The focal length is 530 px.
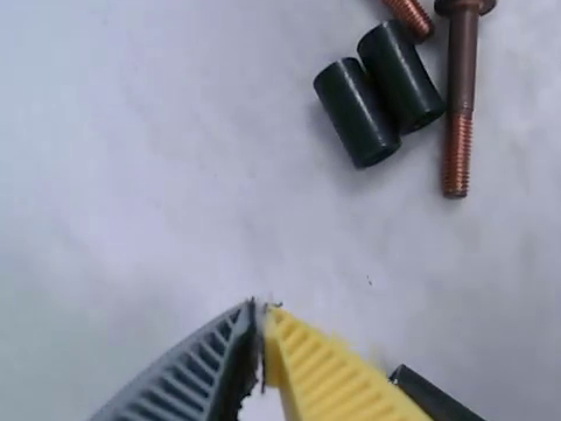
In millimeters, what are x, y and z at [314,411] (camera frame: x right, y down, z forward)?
(6, 36, 92)

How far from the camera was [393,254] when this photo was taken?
7.22 inches

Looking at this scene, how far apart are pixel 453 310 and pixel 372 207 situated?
1.78 inches

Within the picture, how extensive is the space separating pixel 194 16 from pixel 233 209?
7.7 centimetres

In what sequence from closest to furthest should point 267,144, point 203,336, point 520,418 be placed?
point 203,336
point 520,418
point 267,144

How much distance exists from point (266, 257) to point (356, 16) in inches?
3.72

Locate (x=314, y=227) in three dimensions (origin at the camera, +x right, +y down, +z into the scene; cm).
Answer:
(1.2, 0.6, 19.0)

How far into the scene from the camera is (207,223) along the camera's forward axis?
0.20 meters

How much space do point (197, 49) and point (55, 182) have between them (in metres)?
0.08

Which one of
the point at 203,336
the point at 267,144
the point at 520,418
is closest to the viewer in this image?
the point at 203,336

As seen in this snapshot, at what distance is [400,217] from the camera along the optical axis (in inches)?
7.28

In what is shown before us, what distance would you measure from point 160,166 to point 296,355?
11.8cm

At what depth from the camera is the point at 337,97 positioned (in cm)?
18.1

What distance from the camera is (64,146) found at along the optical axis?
0.699 feet

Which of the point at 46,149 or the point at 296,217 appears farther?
the point at 46,149

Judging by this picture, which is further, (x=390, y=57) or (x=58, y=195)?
(x=58, y=195)

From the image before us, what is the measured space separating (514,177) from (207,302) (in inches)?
4.62

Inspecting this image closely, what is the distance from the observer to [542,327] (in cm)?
17.1

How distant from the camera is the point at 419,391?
163 millimetres

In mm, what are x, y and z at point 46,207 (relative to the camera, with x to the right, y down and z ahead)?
(-92, -1, 211)

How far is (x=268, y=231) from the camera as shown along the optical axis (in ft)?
0.63

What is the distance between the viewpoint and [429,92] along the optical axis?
17.6 centimetres
